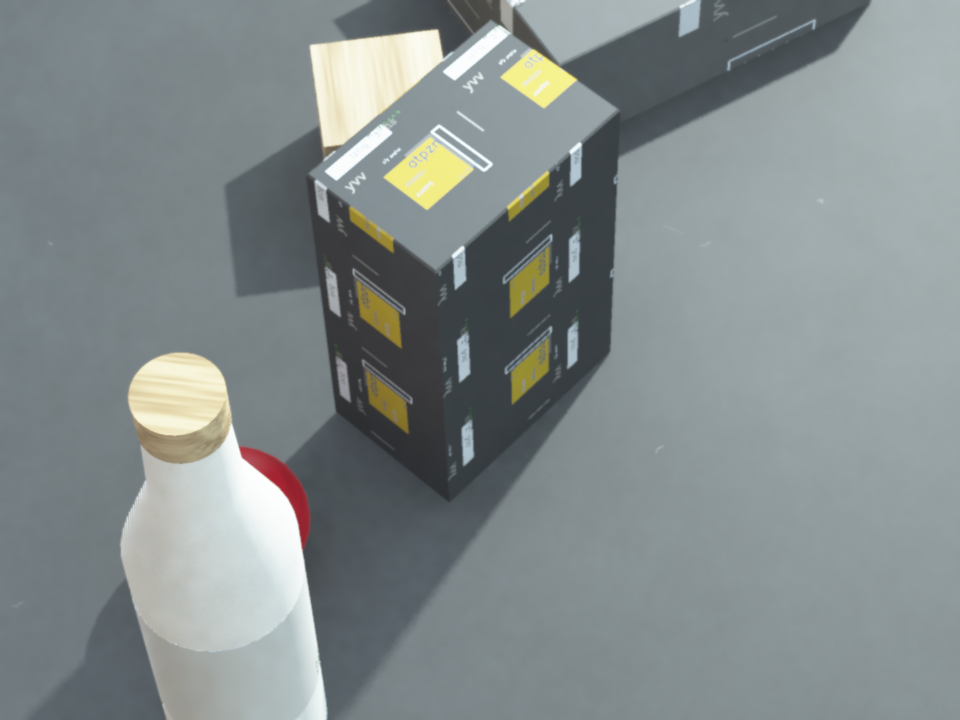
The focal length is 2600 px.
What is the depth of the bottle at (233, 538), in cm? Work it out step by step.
Physical span ≈ 5.9 cm
Edges: (121, 557), (297, 528)
Apparent span = √((297 − 121)² + (557 − 528)²) = 178 px
Depth = focal length × physical span / apparent span = 2600 × 5.9 / 178 = 86.2 cm
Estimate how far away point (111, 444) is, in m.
1.06
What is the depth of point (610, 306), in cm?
105.0
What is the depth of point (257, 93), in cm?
115.9
